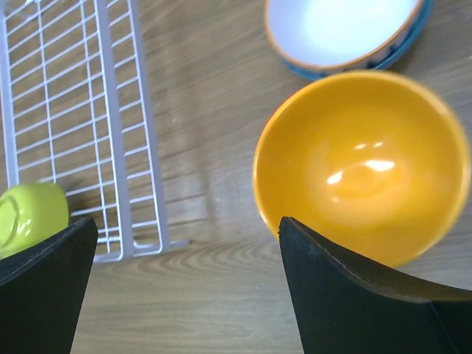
**Question:** In this wrist-cam shot, is the yellow-green bowl seen at (29,213) on the left or the right side of the fingers?
**Answer:** left

**Question:** How far is the yellow-green bowl seen at (29,213) in front of your fingers, counting only the gripper's forward direction? I need it in m.
**Answer:** 0.137

**Question:** Which direction, left or right, aligns the end effector with the white bowl seen at (331,22)?
**Answer:** right

**Question:** In the direction the gripper is pointing, how far off is the white bowl seen at (331,22)? I need it in m.
**Answer:** 0.181

